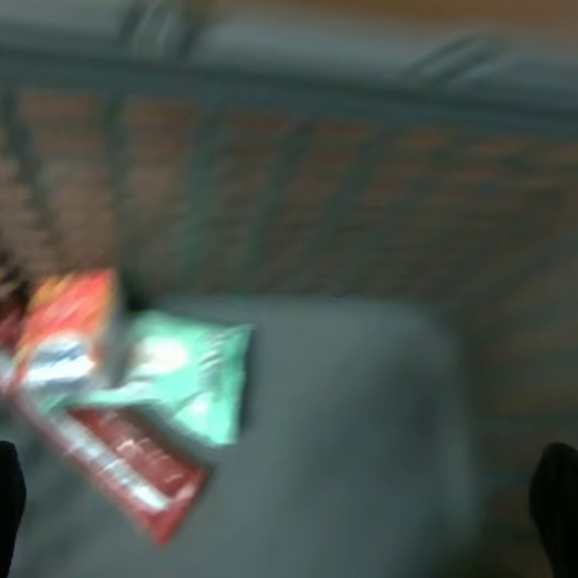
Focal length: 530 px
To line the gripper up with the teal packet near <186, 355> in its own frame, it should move 6 cm to the left and 12 cm down.
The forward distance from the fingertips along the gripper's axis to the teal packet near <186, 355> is 22 cm.
